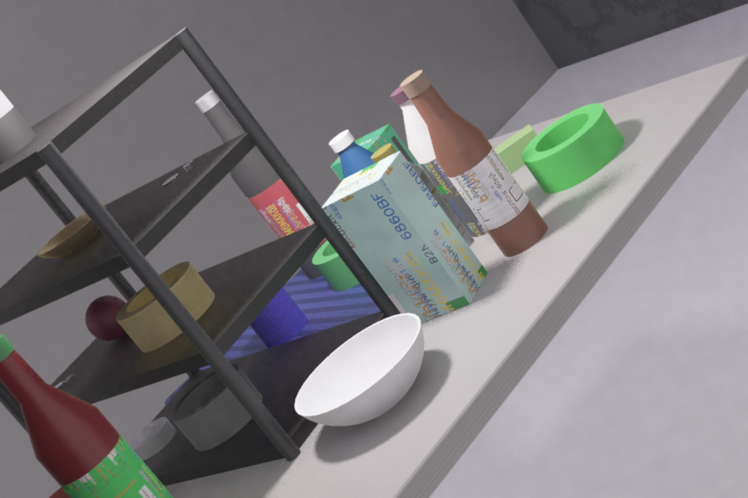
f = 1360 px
For this photo, is point (315, 189) or point (269, 385) closer to the camera?
point (269, 385)
For this photo, is the ball at (104, 317) or point (160, 495) closer to the camera?
point (160, 495)
Find the depth of the bowl at (364, 370). In centimeters, please. Round it.
149 centimetres
Estimate, in the real 3D scene, the distance from the bowl at (364, 370) to point (225, 468). In centimeters, please. Round it.
20 centimetres
Under 88 centimetres from the camera, point (225, 468)? Return a boolean.
false
So how far away from us is point (98, 247) in this picture in centimeters? Round it.
151 centimetres
